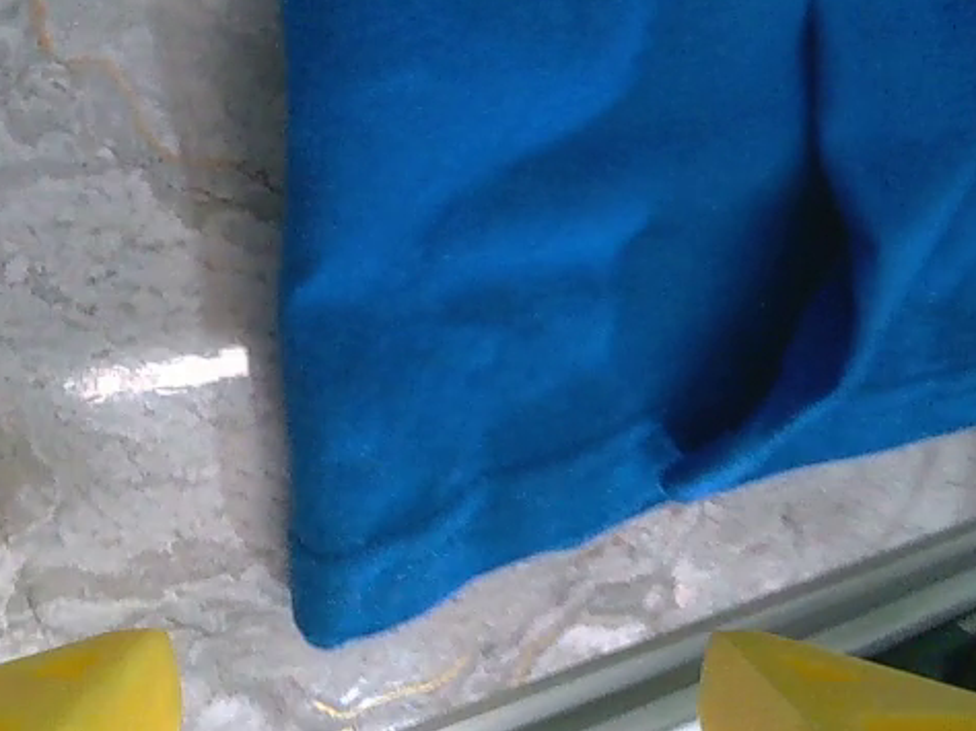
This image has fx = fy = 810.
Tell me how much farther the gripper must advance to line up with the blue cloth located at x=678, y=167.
About 69 mm, forward only.

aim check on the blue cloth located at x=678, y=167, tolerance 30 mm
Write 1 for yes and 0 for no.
0

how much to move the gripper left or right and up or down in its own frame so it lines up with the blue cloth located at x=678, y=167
Move 40 mm to the right and 44 mm up.

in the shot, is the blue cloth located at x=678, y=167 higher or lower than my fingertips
The blue cloth located at x=678, y=167 is higher in the shot.

